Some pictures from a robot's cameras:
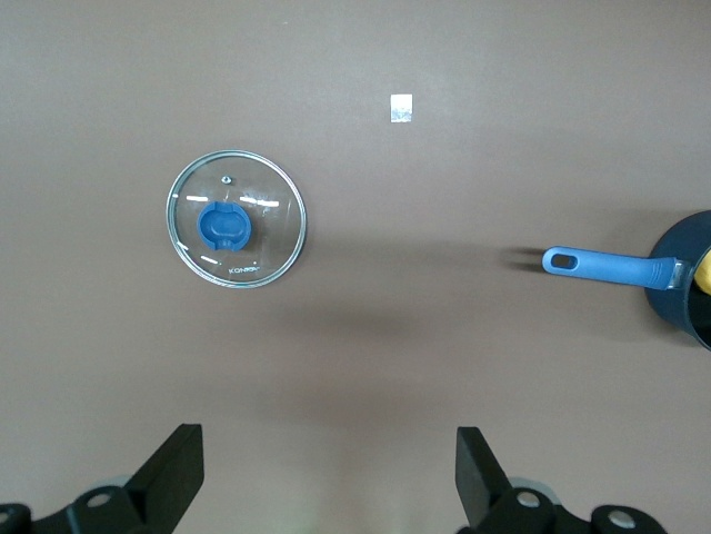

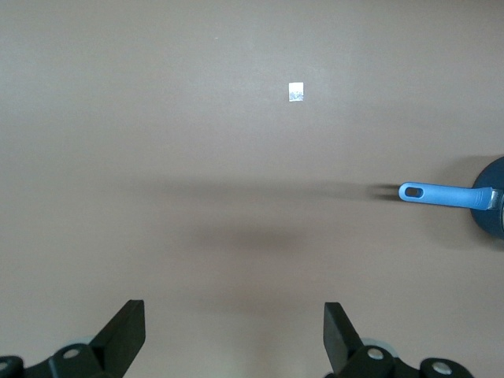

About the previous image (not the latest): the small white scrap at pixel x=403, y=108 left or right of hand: right
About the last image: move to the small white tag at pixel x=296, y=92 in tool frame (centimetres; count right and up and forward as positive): [+8, +20, +38]
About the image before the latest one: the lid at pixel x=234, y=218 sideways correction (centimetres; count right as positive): -13
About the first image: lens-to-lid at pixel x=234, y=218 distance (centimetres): 49
